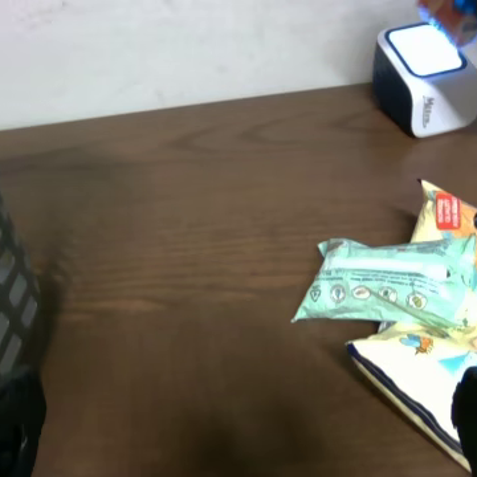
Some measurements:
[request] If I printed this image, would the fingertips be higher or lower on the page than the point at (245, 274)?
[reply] lower
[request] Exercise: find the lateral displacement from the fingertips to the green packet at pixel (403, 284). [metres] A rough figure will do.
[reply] 0.10 right
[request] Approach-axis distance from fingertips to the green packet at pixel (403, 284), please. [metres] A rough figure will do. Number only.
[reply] 0.17
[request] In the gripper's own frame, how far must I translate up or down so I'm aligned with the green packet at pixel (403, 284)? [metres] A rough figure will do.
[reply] 0.08 down
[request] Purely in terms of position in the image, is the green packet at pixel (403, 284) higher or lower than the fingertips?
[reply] higher
